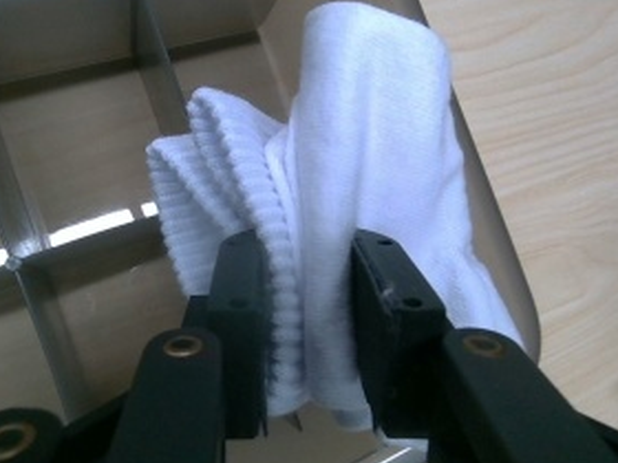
Input: the spot at (x=292, y=206) further than 20 cm from cam
Answer yes or no.
Output: no
Input: Can you tell me whether the spot at (x=49, y=307) or the spot at (x=515, y=144) is closer to the camera?
Output: spot at (x=49, y=307)
Input: Camera distance of the spot at (x=274, y=219)? (Unit: centimeters) Number only.
Output: 9.7
Input: At what distance from the camera does the spot at (x=168, y=278) appear? (Unit: centimeters) Number only.
Output: 18.0
